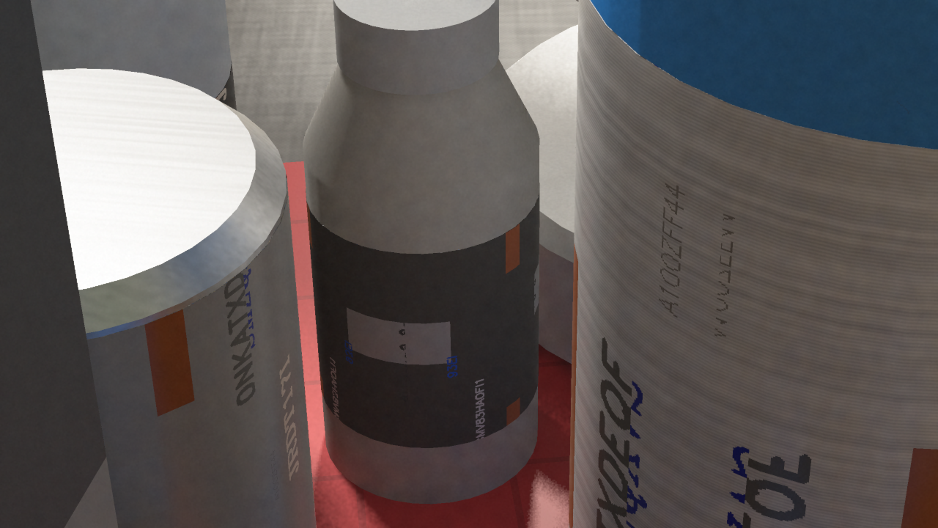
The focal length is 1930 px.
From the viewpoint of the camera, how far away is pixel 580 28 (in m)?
0.246

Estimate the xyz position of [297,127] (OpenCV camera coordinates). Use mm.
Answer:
(-45, -36, 510)

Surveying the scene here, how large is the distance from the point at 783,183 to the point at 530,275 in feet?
0.523

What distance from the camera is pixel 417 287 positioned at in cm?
35.8

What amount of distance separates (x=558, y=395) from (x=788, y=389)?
0.613 feet

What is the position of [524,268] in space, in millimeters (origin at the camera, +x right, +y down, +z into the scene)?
(11, 1, 369)

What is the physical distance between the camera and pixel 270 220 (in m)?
0.263

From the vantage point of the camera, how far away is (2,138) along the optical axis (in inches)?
7.29

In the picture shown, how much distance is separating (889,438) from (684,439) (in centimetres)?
2.8

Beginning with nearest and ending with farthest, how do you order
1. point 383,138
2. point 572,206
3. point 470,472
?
point 383,138 → point 470,472 → point 572,206

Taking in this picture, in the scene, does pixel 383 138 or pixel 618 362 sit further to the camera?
pixel 383 138

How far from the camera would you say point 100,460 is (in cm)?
22.0

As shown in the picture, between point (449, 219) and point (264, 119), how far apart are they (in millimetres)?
174

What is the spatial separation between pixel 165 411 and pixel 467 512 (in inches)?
5.55

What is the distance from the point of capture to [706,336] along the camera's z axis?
235mm

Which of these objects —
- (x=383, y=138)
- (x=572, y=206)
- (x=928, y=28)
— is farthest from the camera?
(x=572, y=206)

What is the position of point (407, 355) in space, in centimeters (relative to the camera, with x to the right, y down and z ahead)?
(-1.2, 1.7, 36.8)

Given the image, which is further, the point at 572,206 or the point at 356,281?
the point at 572,206

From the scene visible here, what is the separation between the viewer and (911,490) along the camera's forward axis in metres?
0.235

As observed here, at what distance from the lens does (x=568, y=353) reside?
419 mm

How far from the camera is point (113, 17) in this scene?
0.332 metres

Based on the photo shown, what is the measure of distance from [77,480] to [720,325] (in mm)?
78

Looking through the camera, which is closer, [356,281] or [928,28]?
[928,28]
